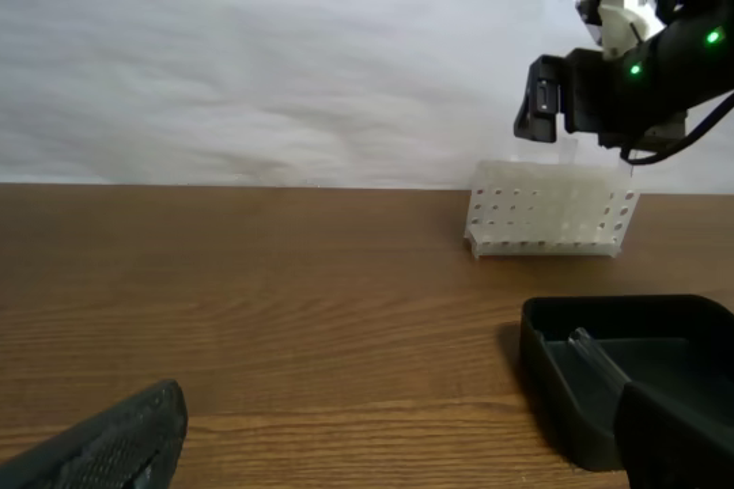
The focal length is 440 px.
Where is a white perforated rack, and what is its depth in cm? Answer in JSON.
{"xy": [549, 209], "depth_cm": 48.0}
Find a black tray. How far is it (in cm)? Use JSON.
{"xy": [673, 338], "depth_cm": 39.1}
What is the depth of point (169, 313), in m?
0.374
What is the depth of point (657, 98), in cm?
29.8
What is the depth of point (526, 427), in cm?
30.3
